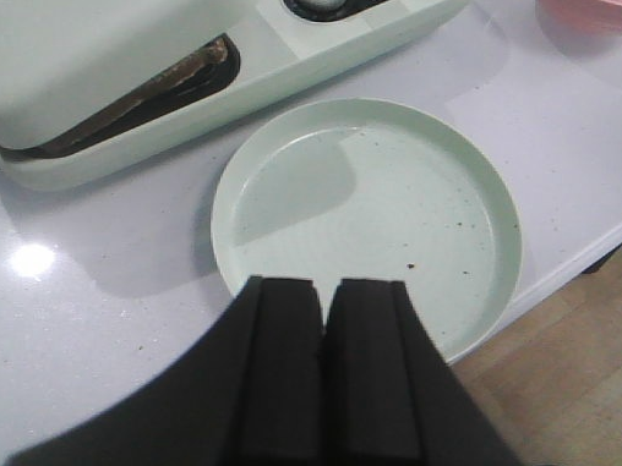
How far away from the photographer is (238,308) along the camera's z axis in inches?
4.02

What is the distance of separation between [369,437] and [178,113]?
0.958 ft

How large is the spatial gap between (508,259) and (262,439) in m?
0.310

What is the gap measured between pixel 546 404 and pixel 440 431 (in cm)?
118.5

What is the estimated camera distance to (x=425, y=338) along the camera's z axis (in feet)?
0.322

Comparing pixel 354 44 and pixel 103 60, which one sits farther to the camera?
pixel 354 44

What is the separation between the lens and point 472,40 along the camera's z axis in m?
0.459

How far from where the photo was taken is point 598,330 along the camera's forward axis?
1215 mm

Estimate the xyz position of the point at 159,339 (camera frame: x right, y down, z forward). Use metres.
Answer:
(-0.083, 0.058, 0.339)

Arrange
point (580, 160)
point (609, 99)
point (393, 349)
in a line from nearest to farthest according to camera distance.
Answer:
point (393, 349) → point (580, 160) → point (609, 99)

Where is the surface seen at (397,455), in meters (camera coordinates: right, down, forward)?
(0.010, 0.026, 0.072)

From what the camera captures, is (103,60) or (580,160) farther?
(580,160)

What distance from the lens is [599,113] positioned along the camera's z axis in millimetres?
432

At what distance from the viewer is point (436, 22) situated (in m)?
0.413

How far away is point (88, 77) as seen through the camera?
286 millimetres

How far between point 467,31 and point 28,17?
319mm

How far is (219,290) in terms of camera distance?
1.160 ft

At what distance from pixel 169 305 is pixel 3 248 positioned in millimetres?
104

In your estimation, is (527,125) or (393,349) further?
(527,125)

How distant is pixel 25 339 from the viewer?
1.102 feet

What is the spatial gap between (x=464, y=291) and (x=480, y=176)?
79mm

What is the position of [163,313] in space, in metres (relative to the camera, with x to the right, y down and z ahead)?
(-0.083, 0.045, 0.346)

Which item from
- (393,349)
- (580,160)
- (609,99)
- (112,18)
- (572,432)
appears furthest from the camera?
(572,432)
